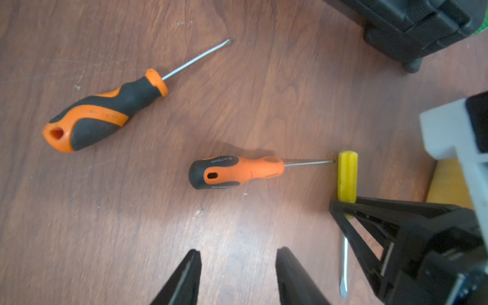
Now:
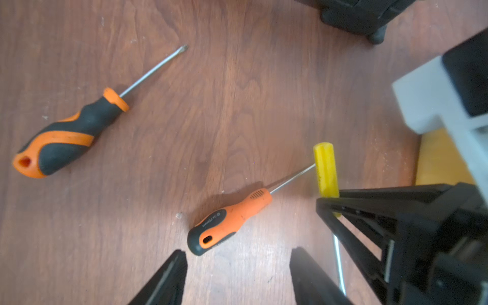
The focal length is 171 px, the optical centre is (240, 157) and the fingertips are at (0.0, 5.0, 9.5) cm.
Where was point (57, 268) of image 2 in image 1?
[69, 248]
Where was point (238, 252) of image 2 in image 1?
[251, 257]
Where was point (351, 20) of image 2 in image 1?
[396, 45]
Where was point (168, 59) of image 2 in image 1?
[213, 49]
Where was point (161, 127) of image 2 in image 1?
[196, 118]
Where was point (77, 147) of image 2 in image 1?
[111, 126]
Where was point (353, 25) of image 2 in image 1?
[396, 50]
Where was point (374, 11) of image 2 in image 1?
[421, 41]
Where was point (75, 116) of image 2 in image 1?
[114, 93]
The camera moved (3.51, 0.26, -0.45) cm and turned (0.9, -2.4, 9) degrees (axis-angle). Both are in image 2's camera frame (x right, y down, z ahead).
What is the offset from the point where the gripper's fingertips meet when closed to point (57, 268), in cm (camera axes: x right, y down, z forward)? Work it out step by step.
Match in image 1: (69, 248)
Lens distortion: small
With the camera's turn undone = (69, 248) rotated by (-0.9, 2.4, -9) degrees = (97, 272)
Disparity in x = 97 - 57 = 40 px
Pixels from centre = 97 - 240 = -143 px
Depth = (focal length · move right - pixels from centre · move ahead) / disparity = (171 · 3.51 - (-143) · (-0.45)) / 40 = (600.21 - 64.35) / 40 = 535.86 / 40 = 13.4 cm
Right of the camera ≈ -14.4 cm
Down from the camera ≈ 8.1 cm
From the fingertips = (right, down, depth) - fingertips = (-14.4, 8.1, 13.4) - (0.0, 5.0, 9.5) = (-14.4, 3.1, 3.9) cm
Is that point where the fingertips would close? no
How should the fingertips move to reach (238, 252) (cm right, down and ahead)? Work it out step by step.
Match in image 1: (251, 257)
Lens distortion: small
With the camera's turn undone = (251, 257) rotated by (-0.9, 2.4, -9) degrees = (274, 258)
Disparity in x = 274 - 238 = 36 px
Pixels from centre = 274 - 240 = 34 px
Depth = (focal length · move right - pixels from centre · move ahead) / disparity = (171 · 3.51 - 34 · (-0.45)) / 36 = (600.21 - (-15.3)) / 36 = 615.51 / 36 = 17.1 cm
Right of the camera ≈ -0.2 cm
Down from the camera ≈ 8.9 cm
From the fingertips = (right, down, depth) - fingertips = (-0.2, 8.9, 17.1) - (0.0, 5.0, 9.5) = (-0.2, 3.9, 7.6) cm
Is that point where the fingertips would close? no
